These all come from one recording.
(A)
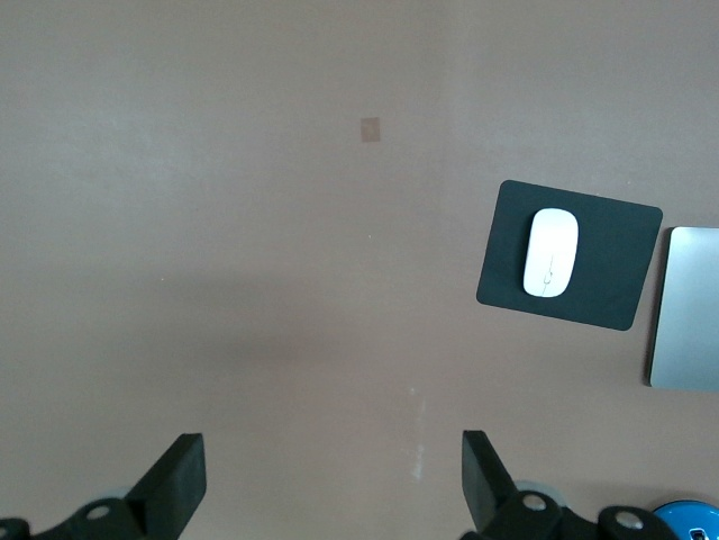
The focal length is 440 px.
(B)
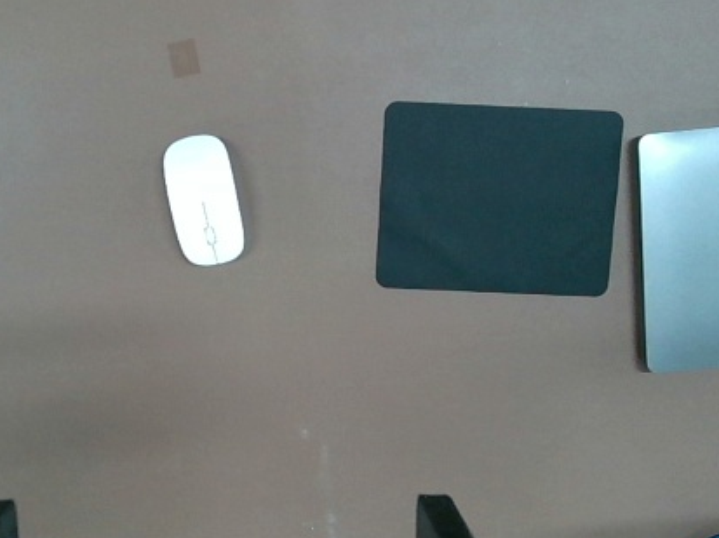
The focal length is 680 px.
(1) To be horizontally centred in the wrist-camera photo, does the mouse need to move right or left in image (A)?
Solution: left
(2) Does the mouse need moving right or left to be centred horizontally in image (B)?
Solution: right
